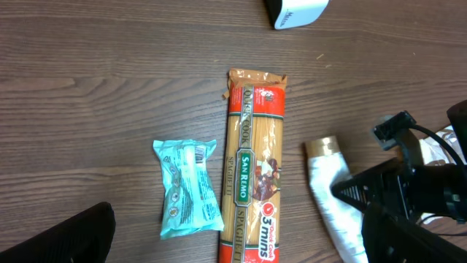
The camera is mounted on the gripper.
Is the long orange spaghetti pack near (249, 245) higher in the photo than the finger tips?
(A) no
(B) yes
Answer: A
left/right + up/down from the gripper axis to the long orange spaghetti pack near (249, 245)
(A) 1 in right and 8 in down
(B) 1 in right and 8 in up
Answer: A
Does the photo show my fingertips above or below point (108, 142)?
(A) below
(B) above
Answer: A
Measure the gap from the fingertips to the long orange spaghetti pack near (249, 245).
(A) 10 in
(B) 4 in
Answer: A
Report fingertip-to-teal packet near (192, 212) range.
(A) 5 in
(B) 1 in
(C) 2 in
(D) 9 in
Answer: D
